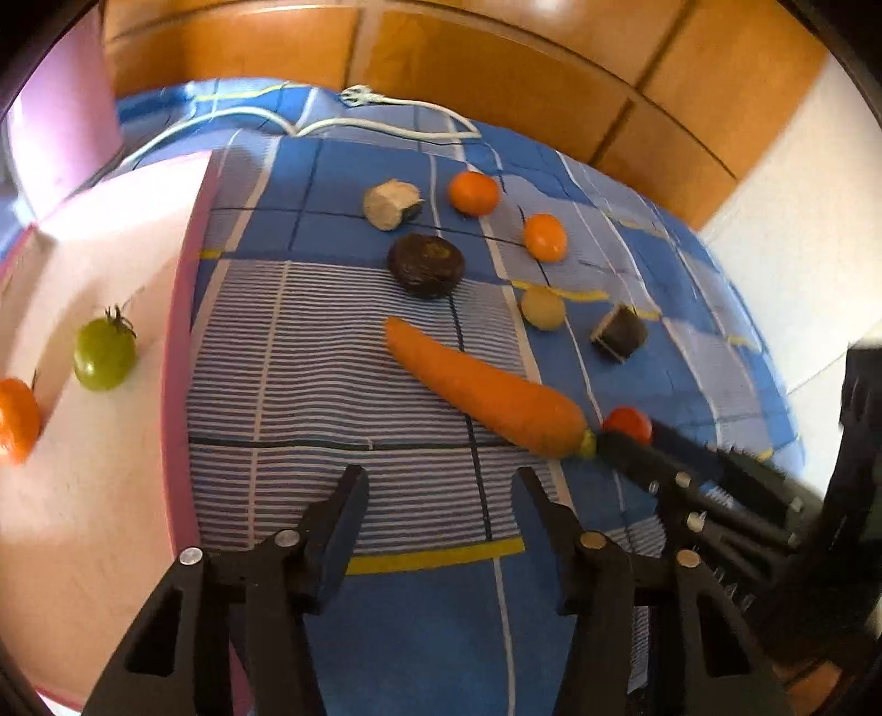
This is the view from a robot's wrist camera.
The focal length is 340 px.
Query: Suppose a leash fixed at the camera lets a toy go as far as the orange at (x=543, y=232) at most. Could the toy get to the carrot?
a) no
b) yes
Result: b
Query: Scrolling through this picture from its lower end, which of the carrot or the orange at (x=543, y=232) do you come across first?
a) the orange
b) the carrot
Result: b
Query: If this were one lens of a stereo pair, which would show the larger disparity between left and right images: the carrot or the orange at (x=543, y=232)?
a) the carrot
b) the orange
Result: a
